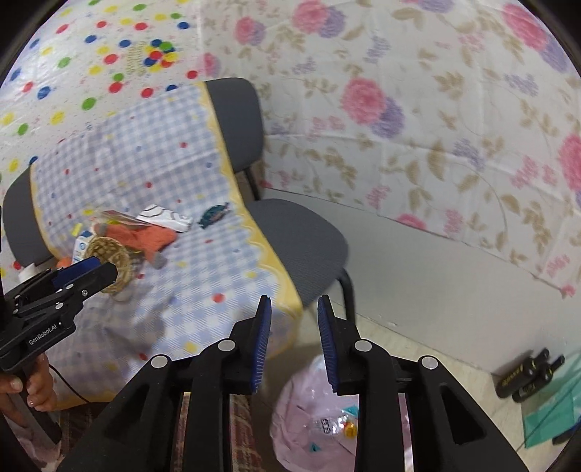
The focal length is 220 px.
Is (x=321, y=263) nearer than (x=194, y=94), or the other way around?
(x=321, y=263)

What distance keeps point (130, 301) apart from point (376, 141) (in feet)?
1.832

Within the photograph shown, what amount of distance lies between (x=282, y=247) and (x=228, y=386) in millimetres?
294

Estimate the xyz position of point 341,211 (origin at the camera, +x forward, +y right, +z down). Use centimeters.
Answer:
(60.1, 13.3, -10.0)

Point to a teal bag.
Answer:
(556, 410)

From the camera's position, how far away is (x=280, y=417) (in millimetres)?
295

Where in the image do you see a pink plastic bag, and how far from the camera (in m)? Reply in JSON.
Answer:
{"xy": [319, 416], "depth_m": 0.338}

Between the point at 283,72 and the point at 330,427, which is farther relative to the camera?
the point at 283,72

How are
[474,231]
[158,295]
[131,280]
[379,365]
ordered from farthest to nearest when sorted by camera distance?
[474,231] > [131,280] > [158,295] > [379,365]

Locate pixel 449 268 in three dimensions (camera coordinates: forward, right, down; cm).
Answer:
(44.8, 38.0, 5.1)

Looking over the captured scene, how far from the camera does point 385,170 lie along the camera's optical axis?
45.3 cm

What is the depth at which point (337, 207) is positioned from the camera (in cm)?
60.3

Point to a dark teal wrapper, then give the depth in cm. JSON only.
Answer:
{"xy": [214, 215], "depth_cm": 47.8}

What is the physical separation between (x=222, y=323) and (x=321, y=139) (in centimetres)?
48.3

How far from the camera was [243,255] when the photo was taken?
1.153 ft

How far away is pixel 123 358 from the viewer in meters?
0.219

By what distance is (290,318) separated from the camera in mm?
277

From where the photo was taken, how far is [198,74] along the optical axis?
24.23 inches

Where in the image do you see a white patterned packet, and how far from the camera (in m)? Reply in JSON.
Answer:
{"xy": [164, 216], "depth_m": 0.458}

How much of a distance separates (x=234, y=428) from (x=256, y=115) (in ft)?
2.110

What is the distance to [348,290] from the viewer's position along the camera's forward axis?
0.345 meters
